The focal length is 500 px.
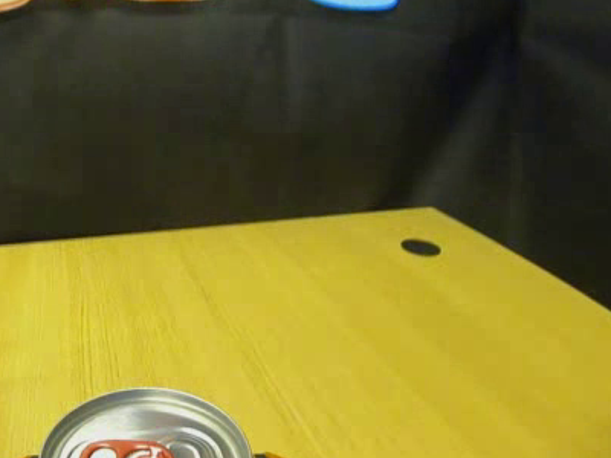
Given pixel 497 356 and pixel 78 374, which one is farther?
pixel 497 356

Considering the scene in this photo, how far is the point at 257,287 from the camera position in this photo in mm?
509

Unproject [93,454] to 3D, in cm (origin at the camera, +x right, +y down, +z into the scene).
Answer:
(-4.9, 6.4, 10.1)

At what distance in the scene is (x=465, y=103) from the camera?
760 millimetres

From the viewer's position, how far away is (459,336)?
1.479ft

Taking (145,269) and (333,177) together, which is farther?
(333,177)

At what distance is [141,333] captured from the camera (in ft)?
1.318

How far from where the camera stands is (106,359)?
0.357 m

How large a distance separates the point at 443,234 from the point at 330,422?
0.461m

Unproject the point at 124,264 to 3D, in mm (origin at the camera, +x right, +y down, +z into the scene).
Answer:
(-203, 46, 522)

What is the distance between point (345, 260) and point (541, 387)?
295mm

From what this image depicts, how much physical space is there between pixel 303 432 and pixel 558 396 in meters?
0.237

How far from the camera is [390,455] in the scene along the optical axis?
296 mm

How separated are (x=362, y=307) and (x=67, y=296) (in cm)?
29.9

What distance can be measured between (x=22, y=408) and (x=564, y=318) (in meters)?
0.550

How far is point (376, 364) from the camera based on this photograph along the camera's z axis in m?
0.398

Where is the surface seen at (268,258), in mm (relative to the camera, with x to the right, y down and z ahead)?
(-44, 40, 579)

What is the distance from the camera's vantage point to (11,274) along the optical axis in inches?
18.43

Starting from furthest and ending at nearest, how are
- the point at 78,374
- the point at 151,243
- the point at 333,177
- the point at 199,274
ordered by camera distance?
the point at 333,177 > the point at 151,243 > the point at 199,274 > the point at 78,374

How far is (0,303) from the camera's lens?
16.05 inches

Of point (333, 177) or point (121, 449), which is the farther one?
point (333, 177)

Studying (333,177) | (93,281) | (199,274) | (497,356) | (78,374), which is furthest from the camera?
(333,177)

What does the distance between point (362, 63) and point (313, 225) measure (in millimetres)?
272
